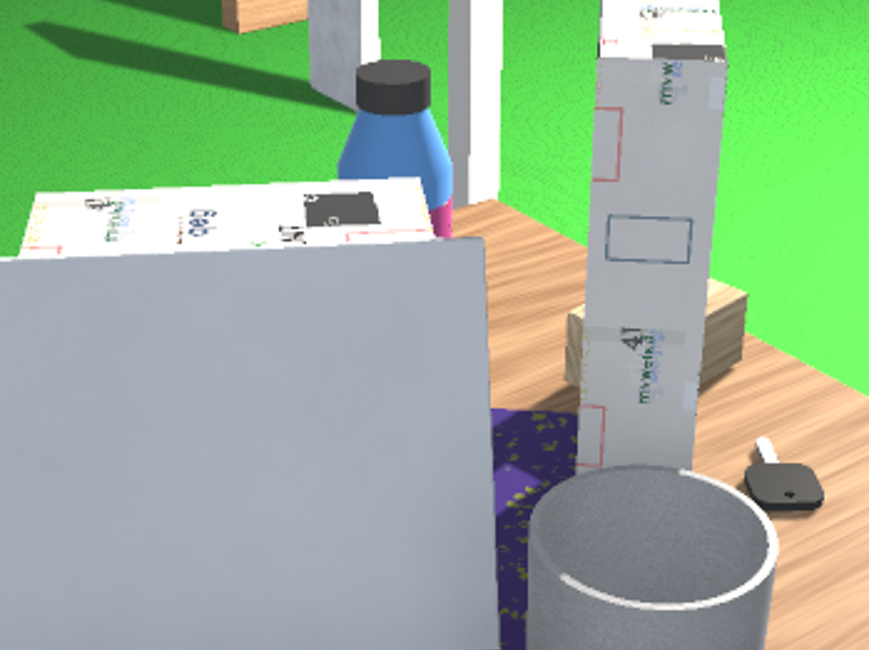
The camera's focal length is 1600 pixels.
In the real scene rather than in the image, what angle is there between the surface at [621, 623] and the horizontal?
90°

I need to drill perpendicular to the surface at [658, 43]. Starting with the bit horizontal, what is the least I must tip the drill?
90°

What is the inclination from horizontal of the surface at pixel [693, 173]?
90°

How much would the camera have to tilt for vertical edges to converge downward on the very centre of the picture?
62°

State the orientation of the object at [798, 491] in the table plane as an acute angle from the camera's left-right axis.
86°

